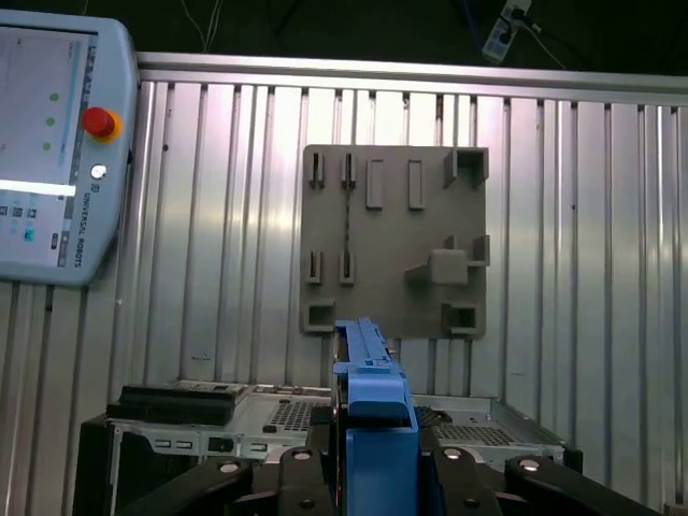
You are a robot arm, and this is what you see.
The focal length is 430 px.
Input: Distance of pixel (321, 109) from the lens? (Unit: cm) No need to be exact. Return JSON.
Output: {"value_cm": 50}
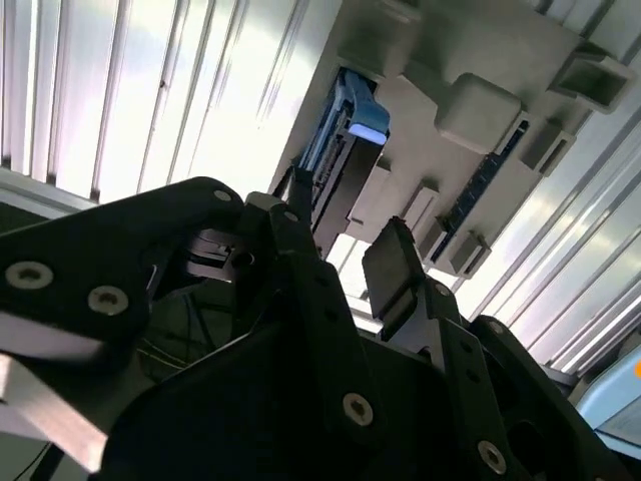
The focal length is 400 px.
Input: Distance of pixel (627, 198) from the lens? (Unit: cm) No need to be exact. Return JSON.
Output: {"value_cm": 35}
